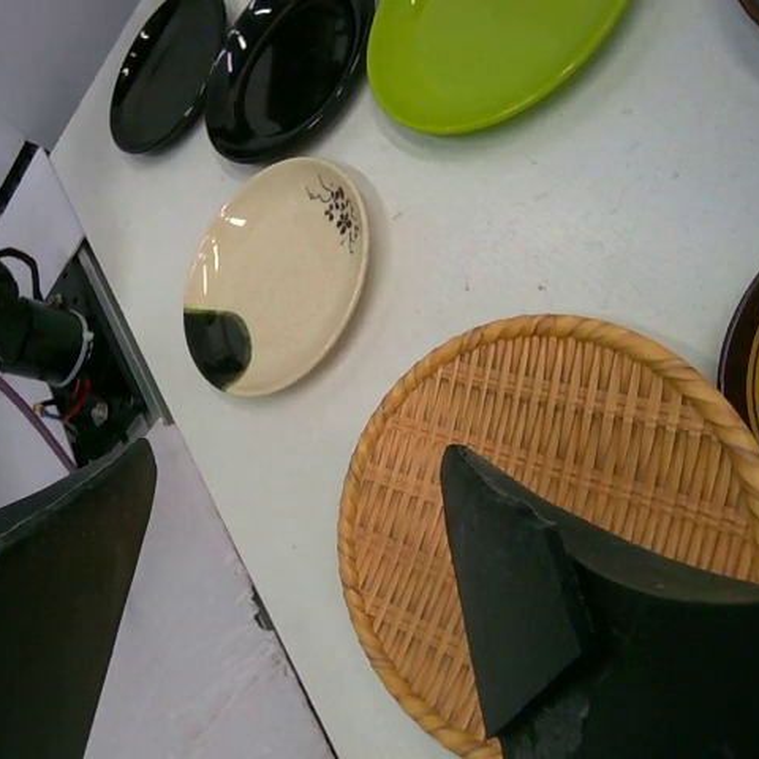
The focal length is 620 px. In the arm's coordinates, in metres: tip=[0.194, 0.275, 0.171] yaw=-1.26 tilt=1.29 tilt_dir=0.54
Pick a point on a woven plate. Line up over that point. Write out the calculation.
Woven plate: at (576, 427)
Where the gripper would land: (533, 520)
Offset right in the picture ≈ 0.027 m
Offset up in the picture ≈ 0.032 m
Picture right, in the arm's axes = (cos(yaw), sin(yaw)) = (cos(-1.26), sin(-1.26)) = (0.306, -0.952)
Picture up, in the arm's axes = (-sin(yaw), cos(yaw)) = (0.952, 0.306)
Move = offset right × picture right + offset up × picture up = 0.027 × (0.306, -0.952) + 0.032 × (0.952, 0.306) = (0.039, -0.016) m
Goal = tip + move = (0.194, 0.275) + (0.039, -0.016) = (0.233, 0.259) m
Distance to move = √(0.039² + (-0.016)²) = 0.042 m
Already lined up (within 0.02 m)? 0.042 ≥ 0.02, so no
